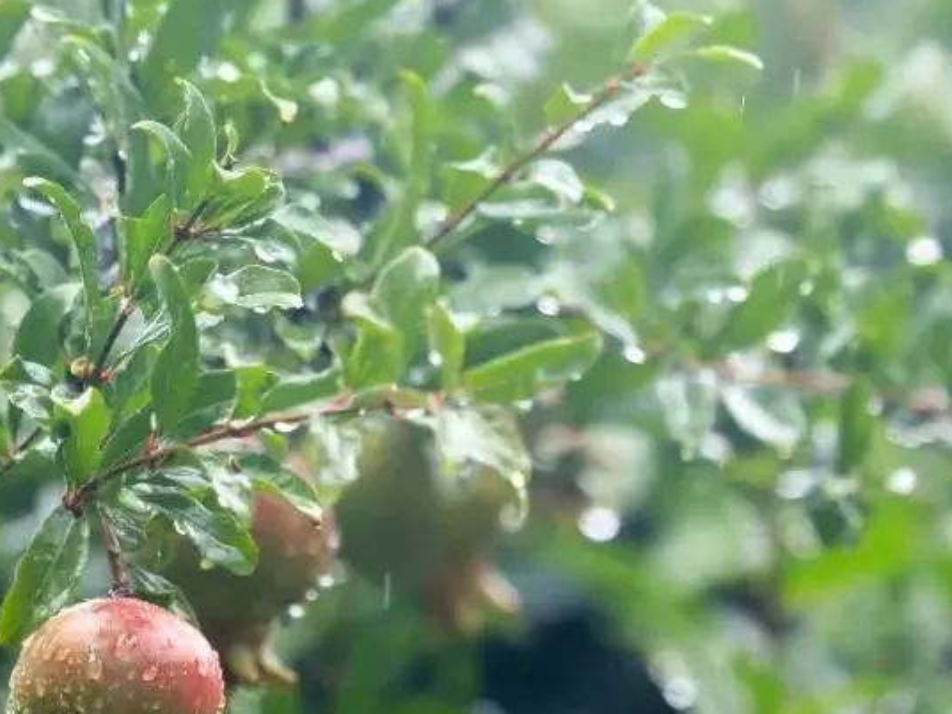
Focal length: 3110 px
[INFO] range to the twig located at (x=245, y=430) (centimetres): 74.8
